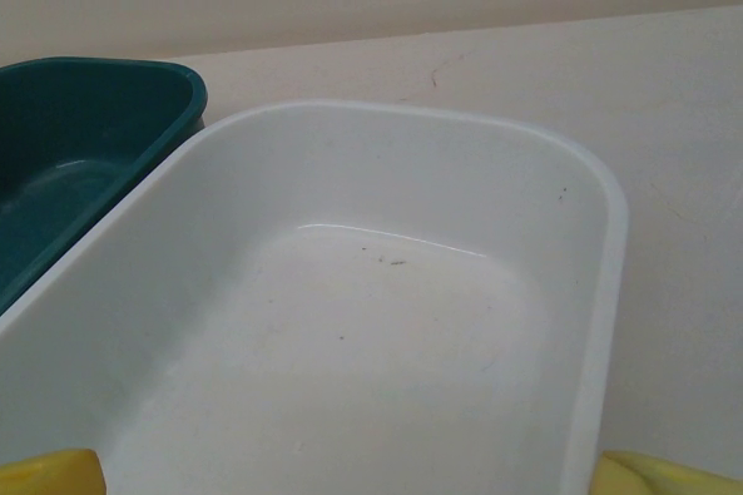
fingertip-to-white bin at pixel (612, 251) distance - 9.5 centimetres
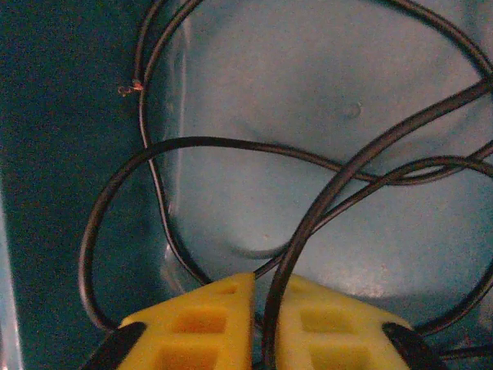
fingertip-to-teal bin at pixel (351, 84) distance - 7.2 centimetres
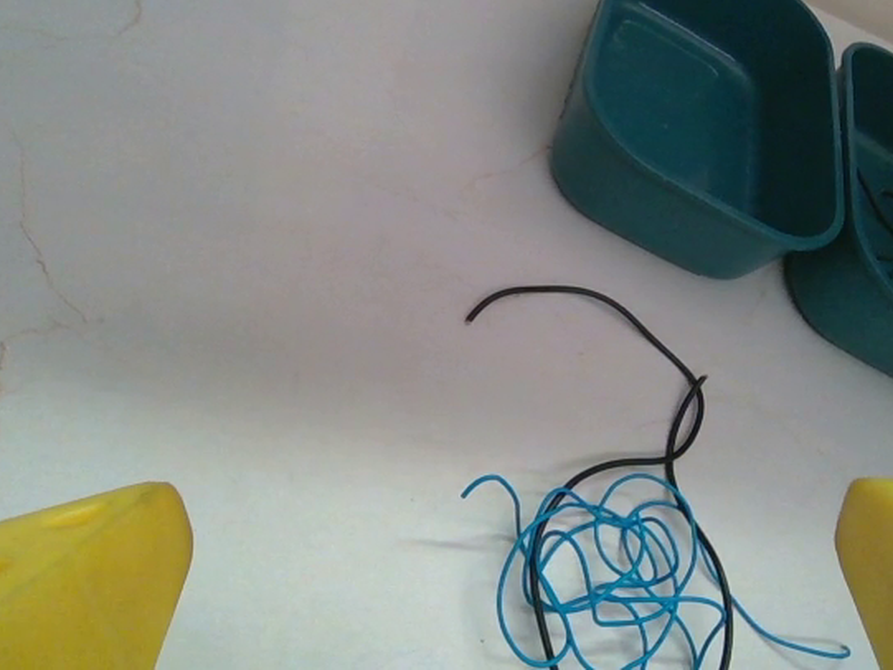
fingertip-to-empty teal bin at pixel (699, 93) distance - 42.6 centimetres
